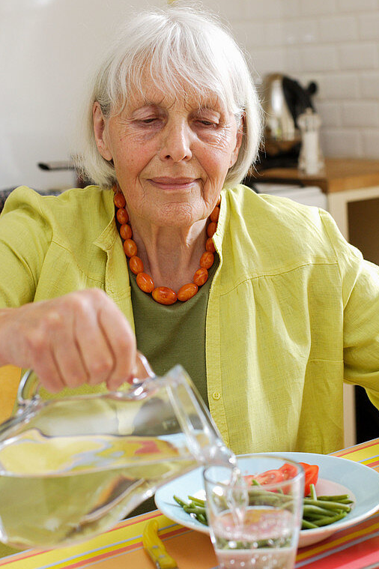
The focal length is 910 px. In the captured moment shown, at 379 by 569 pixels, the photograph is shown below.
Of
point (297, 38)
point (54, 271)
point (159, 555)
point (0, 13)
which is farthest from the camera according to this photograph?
point (297, 38)

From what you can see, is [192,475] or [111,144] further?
[111,144]

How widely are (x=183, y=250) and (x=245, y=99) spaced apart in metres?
0.25

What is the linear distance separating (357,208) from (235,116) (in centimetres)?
195

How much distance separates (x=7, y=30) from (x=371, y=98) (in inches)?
49.1

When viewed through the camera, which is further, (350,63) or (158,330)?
(350,63)

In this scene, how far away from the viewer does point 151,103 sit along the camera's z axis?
1311mm

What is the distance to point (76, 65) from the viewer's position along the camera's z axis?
3004 millimetres

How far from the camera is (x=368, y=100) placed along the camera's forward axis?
318 cm

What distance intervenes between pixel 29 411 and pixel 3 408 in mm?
657

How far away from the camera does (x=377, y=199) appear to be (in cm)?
316

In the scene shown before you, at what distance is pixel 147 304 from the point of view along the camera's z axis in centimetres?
139

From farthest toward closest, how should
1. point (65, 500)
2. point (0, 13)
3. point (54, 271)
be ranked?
point (0, 13), point (54, 271), point (65, 500)

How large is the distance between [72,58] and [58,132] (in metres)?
0.24

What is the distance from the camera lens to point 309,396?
142cm

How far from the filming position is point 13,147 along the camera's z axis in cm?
292

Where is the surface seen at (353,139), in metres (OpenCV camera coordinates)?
(0.59, -0.52, 3.27)

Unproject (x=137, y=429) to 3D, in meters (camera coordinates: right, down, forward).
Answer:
(-0.04, 0.11, 0.72)

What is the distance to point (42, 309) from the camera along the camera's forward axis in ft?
2.74

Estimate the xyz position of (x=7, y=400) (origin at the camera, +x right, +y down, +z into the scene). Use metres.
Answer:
(-0.28, 0.18, 1.40)

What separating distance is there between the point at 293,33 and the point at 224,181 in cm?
217

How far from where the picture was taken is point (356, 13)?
315cm

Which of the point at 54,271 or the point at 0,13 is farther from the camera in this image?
the point at 0,13
